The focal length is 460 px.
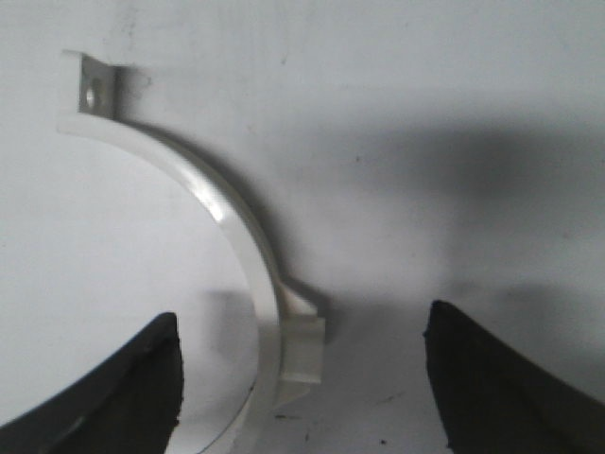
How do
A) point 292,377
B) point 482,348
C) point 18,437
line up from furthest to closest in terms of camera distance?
point 292,377, point 482,348, point 18,437

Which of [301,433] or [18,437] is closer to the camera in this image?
[18,437]

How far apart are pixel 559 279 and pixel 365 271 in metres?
0.06

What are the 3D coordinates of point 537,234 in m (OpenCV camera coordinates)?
(0.072, 0.006, 0.143)

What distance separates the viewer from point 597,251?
143 millimetres

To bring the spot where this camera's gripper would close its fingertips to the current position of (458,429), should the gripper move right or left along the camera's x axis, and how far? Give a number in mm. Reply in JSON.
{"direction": "right", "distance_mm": 30}

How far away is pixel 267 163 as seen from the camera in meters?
0.14

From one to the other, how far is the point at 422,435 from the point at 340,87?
112mm

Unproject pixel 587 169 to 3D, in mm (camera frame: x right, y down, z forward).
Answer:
(87, -14, 141)

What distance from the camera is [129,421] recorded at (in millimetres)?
84

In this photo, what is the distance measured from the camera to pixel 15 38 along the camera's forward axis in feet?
0.46

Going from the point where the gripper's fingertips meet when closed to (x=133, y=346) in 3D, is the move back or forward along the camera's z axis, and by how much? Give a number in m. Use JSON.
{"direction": "back", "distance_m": 0.023}

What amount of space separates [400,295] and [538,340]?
45 mm

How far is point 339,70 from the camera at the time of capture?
0.460 feet

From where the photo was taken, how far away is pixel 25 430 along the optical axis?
2.65 inches

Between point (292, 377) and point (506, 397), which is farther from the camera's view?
point (292, 377)

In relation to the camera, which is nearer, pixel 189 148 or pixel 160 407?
pixel 160 407

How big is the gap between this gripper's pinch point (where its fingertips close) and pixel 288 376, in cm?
2.2

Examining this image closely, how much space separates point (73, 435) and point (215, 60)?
0.11 metres

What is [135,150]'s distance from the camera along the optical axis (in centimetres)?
12.4

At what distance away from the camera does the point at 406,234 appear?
144mm

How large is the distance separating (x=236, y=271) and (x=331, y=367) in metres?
0.04

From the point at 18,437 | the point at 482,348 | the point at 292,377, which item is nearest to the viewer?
the point at 18,437

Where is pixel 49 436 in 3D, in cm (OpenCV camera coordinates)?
(-3.5, 3.1, 6.6)

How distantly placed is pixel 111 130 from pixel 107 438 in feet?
0.25

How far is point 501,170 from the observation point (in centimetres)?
14.2

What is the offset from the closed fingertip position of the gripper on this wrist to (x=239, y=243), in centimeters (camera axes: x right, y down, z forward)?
(-1.9, -2.4, 0.9)
